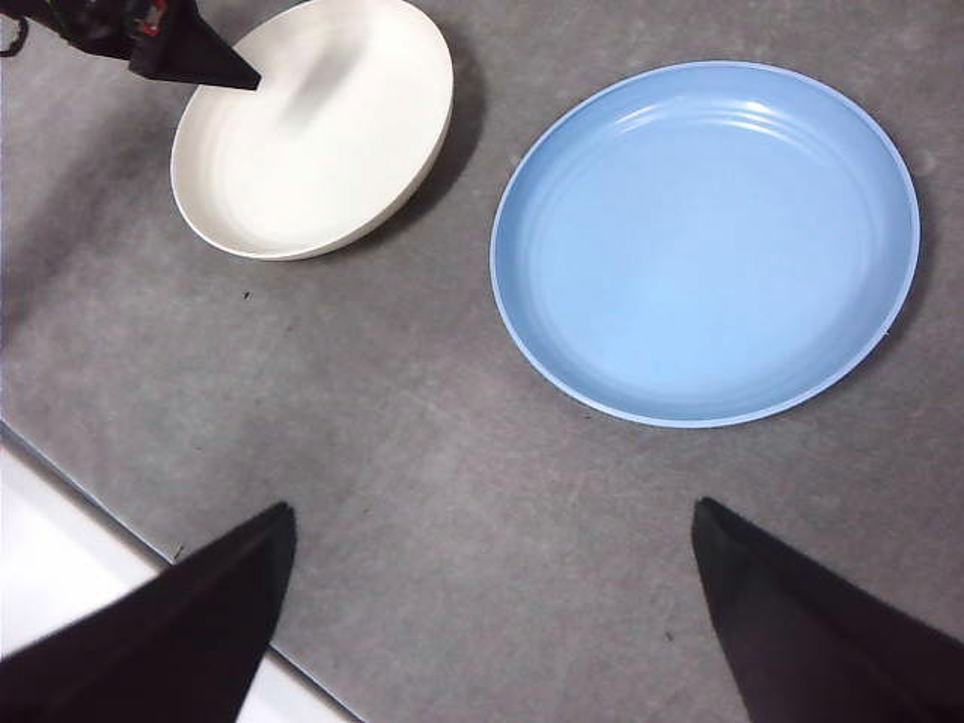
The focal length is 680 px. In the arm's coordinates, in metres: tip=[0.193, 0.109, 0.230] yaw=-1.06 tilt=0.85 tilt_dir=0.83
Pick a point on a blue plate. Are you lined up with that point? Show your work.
Blue plate: at (705, 240)
Spot straight below the gripper: (647, 613)
Error right in the picture ≈ 0.046 m
Error up in the picture ≈ 0.178 m
Picture right, in the arm's axes = (cos(yaw), sin(yaw)) = (cos(-1.06), sin(-1.06)) = (0.489, -0.872)
Picture up, in the arm's axes = (-sin(yaw), cos(yaw)) = (0.872, 0.489)
Move = error right · picture right + error up · picture up = 0.046 · (0.489, -0.872) + 0.178 · (0.872, 0.489) = (0.178, 0.047) m
New position = tip + move = (0.193, 0.109) + (0.178, 0.047) = (0.371, 0.156) m
Distance to move = √(0.178² + 0.047²) = 0.184 m
Lined up (within 0.02 m)? 0.184 ≥ 0.02, so no
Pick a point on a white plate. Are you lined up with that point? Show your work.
White plate: at (309, 127)
Spot straight below the gripper: (647, 613)
Error right in the picture ≈ -0.194 m
Error up in the picture ≈ 0.305 m
Picture right, in the arm's axes = (cos(yaw), sin(yaw)) = (cos(-1.06), sin(-1.06)) = (0.489, -0.872)
Picture up, in the arm's axes = (-sin(yaw), cos(yaw)) = (0.872, 0.489)
Move = error right · picture right + error up · picture up = -0.194 · (0.489, -0.872) + 0.305 · (0.872, 0.489) = (0.171, 0.318) m
New position = tip + move = (0.193, 0.109) + (0.171, 0.318) = (0.364, 0.427) m
Distance to move = √(0.171² + 0.318²) = 0.361 m
Lined up (within 0.02 m)? 0.361 ≥ 0.02, so no
